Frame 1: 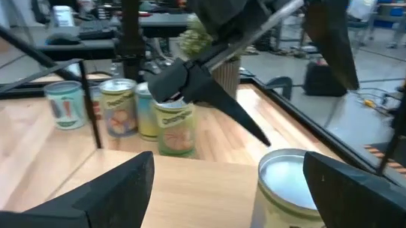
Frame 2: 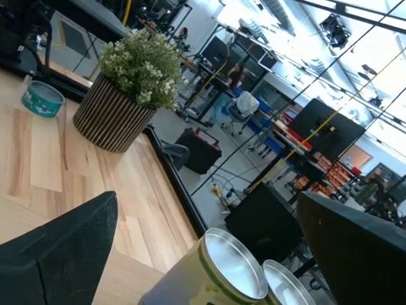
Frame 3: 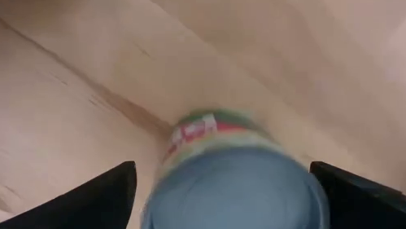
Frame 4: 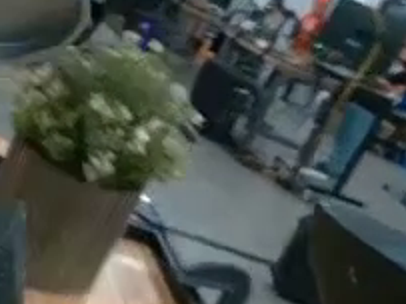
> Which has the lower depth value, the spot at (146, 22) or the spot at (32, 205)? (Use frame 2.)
the spot at (32, 205)
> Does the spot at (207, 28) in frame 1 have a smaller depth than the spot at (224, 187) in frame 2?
yep
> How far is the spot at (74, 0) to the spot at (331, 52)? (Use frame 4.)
436.9 centimetres
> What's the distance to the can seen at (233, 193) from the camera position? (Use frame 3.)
8.9 centimetres
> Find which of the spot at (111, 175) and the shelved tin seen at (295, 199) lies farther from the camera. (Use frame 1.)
the shelved tin seen at (295, 199)
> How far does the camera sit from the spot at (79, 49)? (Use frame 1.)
92.0 centimetres
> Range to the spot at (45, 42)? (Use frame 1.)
91.4 centimetres
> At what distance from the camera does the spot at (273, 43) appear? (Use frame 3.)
11.6 centimetres
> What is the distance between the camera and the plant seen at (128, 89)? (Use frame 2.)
47.3 centimetres
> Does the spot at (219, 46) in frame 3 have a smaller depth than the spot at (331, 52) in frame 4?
yep
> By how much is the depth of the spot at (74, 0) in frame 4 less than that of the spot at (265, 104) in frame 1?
40.0 centimetres
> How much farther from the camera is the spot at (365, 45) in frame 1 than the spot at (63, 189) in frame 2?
412.7 centimetres
